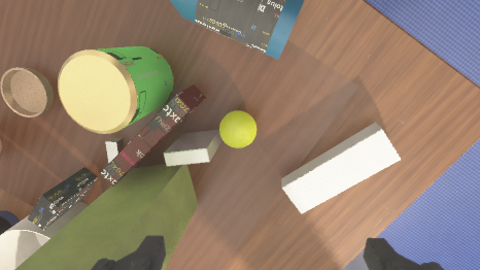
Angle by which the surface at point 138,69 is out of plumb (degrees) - 0°
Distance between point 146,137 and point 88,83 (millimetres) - 79 millimetres
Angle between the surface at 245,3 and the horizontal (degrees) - 9°
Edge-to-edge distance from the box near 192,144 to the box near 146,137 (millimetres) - 12 millimetres
